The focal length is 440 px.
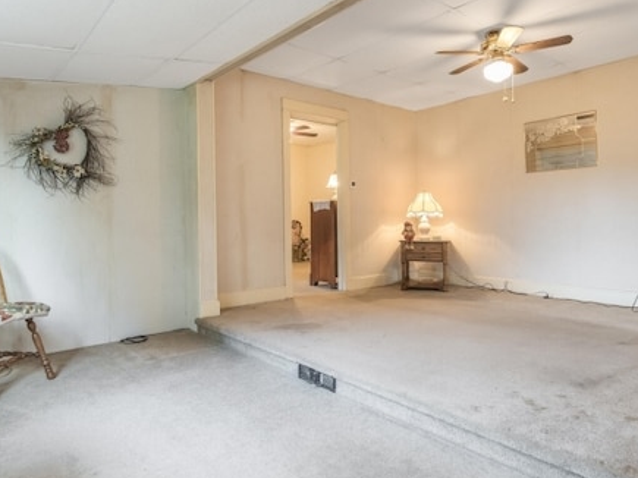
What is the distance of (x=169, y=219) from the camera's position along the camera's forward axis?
4.30m

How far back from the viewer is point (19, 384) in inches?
120

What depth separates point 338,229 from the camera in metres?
5.65

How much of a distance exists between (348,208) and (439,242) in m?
1.21

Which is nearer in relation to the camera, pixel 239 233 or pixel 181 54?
pixel 181 54

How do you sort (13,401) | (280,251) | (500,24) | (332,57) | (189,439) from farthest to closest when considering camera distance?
(280,251) → (332,57) → (500,24) → (13,401) → (189,439)

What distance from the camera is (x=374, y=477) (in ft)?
6.39

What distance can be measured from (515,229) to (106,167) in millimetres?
4531

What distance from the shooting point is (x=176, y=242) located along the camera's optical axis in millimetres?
4345

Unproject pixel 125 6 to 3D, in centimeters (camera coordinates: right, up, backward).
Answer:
(-110, 132, -243)

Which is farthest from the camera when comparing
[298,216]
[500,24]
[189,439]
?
[298,216]

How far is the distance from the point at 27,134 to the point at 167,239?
146cm

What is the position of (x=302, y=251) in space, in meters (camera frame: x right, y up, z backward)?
(-0.35, -0.24, -9.44)

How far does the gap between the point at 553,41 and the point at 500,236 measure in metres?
2.69

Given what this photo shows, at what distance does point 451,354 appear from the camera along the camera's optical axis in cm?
304

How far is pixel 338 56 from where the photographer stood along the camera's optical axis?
13.6 feet

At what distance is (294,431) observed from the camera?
7.72 ft

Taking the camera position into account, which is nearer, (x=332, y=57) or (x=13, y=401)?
(x=13, y=401)

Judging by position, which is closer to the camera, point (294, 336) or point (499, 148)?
point (294, 336)

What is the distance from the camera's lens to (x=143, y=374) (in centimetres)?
319

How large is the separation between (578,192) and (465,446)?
12.3 feet

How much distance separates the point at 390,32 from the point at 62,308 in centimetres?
361

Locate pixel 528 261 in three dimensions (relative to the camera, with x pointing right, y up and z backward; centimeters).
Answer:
(246, -26, -529)
